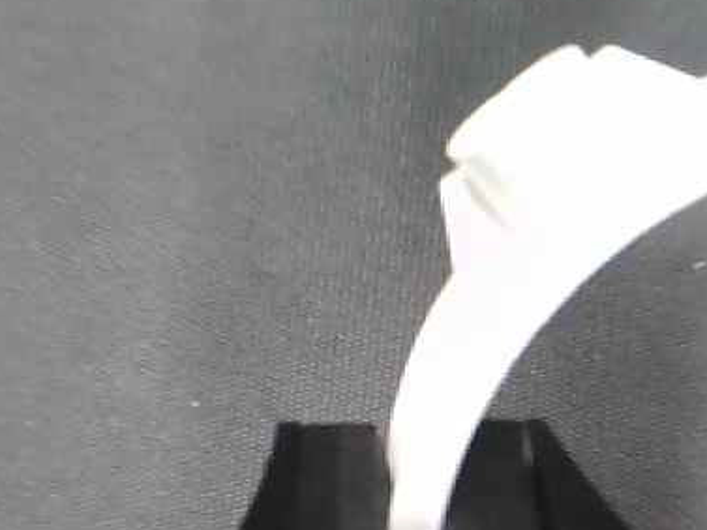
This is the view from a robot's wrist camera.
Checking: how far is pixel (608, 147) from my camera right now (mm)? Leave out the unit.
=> 97
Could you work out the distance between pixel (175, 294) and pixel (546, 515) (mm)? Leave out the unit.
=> 198
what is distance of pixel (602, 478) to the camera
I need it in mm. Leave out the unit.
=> 258
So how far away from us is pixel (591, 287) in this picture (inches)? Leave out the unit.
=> 10.2
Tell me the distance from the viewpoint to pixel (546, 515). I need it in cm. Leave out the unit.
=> 9.5
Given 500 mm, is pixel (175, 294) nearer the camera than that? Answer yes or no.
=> yes
